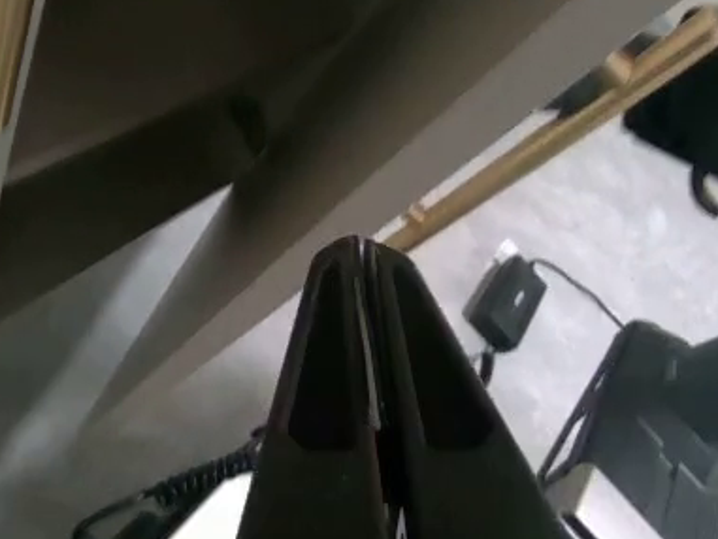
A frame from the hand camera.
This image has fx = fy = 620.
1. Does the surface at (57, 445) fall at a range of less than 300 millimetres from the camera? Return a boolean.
false
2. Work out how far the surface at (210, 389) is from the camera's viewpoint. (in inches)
The camera is 30.9 inches from the surface at (210, 389).
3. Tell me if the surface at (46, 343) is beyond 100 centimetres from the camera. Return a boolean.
false
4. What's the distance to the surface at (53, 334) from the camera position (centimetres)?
Its depth is about 68.9 centimetres.
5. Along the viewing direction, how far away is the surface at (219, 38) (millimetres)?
Somewhere near 463 millimetres.
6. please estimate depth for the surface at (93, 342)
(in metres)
About 0.712 metres.
